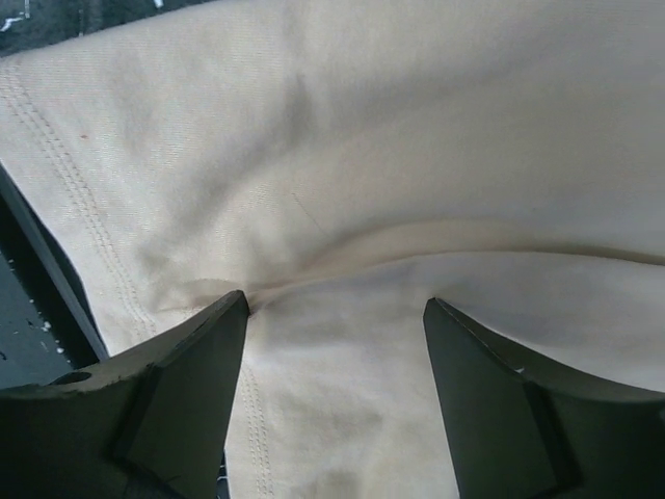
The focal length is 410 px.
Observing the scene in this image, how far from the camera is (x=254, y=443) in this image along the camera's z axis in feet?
0.644

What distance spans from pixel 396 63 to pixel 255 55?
0.135 feet

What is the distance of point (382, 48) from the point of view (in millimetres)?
116

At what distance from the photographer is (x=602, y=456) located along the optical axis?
0.054 metres

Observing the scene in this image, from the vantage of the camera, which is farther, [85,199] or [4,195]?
[4,195]

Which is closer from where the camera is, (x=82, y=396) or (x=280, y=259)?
(x=82, y=396)

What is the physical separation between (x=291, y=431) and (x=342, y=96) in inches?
6.02

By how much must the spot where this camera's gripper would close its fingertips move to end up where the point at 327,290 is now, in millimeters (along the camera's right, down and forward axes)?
(-2, -6, 5)

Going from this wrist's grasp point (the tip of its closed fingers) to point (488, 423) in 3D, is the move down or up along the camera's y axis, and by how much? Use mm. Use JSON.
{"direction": "down", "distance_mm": 17}

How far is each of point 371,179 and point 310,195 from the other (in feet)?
0.071

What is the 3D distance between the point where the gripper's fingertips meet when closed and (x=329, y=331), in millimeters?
20

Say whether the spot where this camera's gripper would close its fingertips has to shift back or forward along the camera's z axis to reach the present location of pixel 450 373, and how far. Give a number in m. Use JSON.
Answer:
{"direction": "back", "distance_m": 0.032}

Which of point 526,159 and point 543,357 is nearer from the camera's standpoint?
point 543,357

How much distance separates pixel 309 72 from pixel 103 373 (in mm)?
95

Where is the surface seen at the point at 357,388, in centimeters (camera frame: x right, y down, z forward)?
(0.9, 6.0, 18.0)

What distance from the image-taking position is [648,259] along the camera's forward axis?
132 millimetres

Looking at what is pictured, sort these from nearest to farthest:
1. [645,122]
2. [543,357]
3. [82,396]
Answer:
[82,396] < [543,357] < [645,122]

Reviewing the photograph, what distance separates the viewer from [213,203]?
0.140 metres

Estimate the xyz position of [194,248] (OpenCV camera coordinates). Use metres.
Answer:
(-0.052, -0.002, 0.150)

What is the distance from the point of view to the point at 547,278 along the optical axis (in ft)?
0.465

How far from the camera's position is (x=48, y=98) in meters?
0.120

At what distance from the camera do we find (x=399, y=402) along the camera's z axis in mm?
181

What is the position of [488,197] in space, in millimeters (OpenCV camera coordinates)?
(49, -18, 132)

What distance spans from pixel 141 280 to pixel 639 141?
17.1 cm

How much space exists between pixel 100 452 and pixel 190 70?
103 millimetres

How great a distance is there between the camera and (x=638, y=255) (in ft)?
0.434

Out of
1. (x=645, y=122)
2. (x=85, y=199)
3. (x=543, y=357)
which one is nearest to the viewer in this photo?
(x=543, y=357)
